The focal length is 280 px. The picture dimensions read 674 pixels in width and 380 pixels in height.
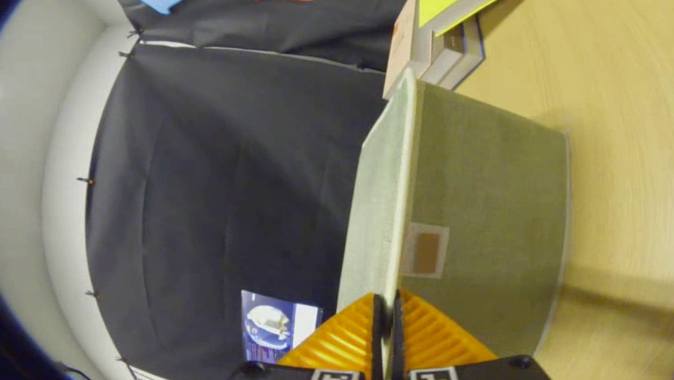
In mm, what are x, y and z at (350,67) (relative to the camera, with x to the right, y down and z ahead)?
(32, -492, 908)

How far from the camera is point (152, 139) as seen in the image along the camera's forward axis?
3.016ft

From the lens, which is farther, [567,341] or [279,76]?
[279,76]

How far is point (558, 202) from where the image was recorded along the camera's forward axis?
7.11 inches

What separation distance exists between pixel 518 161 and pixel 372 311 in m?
0.157

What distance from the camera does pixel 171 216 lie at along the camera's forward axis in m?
0.915

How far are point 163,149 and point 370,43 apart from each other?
867 millimetres

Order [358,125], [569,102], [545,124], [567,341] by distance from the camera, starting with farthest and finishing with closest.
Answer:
[358,125], [545,124], [569,102], [567,341]

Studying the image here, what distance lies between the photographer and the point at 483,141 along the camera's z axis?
172mm

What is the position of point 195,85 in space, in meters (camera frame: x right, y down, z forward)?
(-0.564, -0.436, 0.916)

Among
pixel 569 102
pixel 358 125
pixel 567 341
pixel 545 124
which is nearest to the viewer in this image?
pixel 567 341

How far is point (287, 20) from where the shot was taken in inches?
30.33

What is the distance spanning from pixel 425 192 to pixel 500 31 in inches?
16.27

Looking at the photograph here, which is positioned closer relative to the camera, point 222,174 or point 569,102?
point 569,102

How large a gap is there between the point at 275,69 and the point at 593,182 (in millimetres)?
994

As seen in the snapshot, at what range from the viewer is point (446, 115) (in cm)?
16.7

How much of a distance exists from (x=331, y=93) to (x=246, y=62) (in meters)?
0.365

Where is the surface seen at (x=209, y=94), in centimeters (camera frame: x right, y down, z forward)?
(-49.2, -38.8, 91.6)

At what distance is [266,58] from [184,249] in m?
0.847

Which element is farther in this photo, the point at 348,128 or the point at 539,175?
the point at 348,128

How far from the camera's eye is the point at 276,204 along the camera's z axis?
915 millimetres

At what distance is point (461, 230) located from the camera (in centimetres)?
16.4

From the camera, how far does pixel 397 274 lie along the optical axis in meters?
0.139
